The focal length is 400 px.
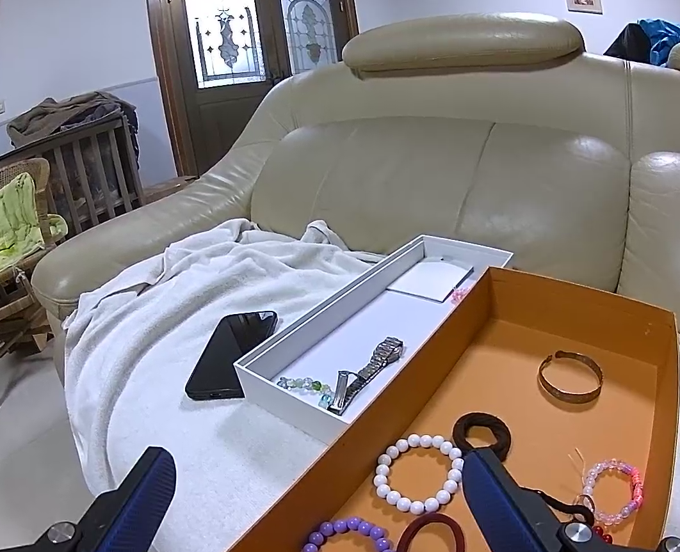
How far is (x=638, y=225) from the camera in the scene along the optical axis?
1.361 ft

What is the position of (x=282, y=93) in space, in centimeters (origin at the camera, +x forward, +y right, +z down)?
(100.8, -15.1, -51.7)

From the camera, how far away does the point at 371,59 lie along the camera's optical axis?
2.496 feet

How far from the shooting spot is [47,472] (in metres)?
0.72

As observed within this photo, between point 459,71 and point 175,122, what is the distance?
2.35 m

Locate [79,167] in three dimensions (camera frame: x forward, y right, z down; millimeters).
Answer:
(1497, -1186, -562)

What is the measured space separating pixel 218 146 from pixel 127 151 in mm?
1191

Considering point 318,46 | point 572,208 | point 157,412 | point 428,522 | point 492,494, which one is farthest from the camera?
point 318,46

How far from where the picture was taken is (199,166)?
106.92 inches

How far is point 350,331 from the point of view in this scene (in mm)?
406

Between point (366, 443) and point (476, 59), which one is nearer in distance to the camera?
point (366, 443)

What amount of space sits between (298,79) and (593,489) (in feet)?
3.48

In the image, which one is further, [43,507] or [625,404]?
[43,507]

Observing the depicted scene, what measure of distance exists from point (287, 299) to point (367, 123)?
42.8 centimetres

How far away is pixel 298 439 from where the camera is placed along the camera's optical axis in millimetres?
285

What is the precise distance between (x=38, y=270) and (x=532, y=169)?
36.15 inches

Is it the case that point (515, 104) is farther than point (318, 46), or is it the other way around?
point (318, 46)

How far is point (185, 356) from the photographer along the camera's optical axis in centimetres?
40.4

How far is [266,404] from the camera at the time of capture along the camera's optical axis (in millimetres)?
310

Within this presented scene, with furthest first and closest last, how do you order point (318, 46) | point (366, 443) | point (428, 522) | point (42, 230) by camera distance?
point (318, 46) → point (42, 230) → point (366, 443) → point (428, 522)

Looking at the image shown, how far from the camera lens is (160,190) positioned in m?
2.11

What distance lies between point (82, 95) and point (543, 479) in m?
2.41

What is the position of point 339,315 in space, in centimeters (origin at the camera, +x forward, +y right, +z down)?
(41.6, 0.0, 4.2)
